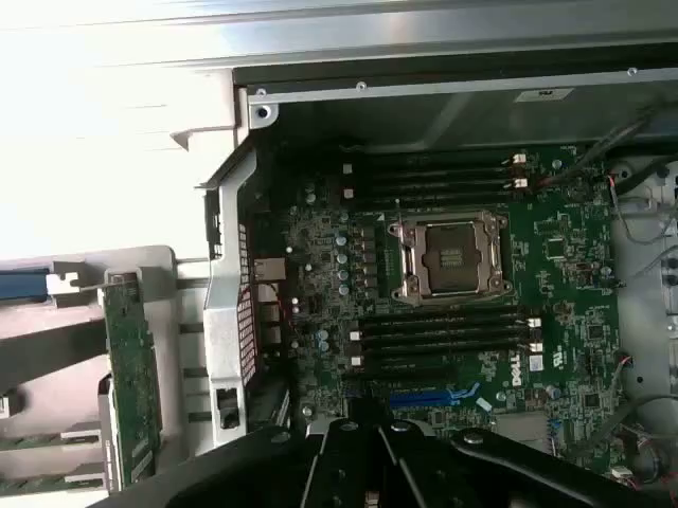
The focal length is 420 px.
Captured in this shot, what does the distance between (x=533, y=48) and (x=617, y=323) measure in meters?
0.264

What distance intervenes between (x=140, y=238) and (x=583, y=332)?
39.7 cm

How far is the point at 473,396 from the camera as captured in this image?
0.356 meters

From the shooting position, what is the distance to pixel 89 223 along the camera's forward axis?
371mm

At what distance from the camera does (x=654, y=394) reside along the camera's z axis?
0.362 m

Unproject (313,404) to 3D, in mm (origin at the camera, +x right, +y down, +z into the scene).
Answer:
(-21, 124, 354)

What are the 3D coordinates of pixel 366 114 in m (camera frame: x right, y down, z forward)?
(0.018, -0.095, 0.274)

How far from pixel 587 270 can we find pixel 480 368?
12.6cm

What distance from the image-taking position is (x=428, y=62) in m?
0.207

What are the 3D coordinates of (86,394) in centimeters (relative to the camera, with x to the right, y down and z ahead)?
(-21.7, 11.7, 35.7)

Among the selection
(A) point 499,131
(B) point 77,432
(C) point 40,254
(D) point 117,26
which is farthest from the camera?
(C) point 40,254

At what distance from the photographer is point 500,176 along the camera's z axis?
0.355 meters

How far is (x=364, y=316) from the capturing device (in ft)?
1.163

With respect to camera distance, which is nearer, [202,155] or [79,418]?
[202,155]

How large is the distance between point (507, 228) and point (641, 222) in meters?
0.130

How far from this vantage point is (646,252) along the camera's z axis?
1.211 feet

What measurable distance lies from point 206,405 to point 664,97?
1.367 ft

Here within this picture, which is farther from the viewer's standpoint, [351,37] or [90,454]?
[90,454]

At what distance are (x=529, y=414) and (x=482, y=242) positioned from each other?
15.1 cm

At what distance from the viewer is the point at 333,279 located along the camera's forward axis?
1.166 ft

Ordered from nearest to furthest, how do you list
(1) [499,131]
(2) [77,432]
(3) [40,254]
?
(1) [499,131] → (2) [77,432] → (3) [40,254]

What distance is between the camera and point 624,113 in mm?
293
